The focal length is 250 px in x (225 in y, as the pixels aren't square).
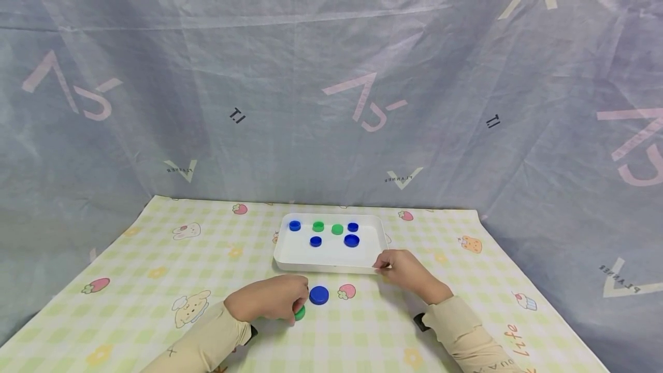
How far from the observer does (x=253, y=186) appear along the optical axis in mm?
709

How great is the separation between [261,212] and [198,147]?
263 mm

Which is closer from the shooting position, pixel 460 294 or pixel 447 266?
pixel 460 294

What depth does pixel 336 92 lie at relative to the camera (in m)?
0.52

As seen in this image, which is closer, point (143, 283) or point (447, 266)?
point (143, 283)

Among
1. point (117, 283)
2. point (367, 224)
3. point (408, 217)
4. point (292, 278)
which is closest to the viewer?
point (292, 278)

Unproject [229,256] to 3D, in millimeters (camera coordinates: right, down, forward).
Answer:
(-243, 187, 588)

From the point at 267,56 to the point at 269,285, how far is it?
46.9cm

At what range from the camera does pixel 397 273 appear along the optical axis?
463mm

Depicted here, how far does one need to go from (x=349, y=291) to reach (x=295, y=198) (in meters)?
0.34

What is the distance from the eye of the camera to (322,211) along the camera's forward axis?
2.501ft

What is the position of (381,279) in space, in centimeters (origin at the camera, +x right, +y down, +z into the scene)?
(11.4, 23.2, 55.0)

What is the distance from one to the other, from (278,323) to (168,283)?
260mm

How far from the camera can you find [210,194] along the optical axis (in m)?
0.74

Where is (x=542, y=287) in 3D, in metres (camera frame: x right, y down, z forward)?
(0.515, 0.275, 0.596)

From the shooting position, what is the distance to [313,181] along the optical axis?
696mm

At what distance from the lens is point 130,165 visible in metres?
0.62

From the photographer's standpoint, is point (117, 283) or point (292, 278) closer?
point (292, 278)

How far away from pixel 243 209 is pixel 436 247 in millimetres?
564

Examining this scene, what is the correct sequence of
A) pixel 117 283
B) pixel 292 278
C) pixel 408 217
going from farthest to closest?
pixel 408 217
pixel 117 283
pixel 292 278

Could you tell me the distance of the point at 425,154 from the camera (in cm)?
68.4

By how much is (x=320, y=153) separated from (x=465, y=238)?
0.49 m

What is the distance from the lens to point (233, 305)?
1.176ft
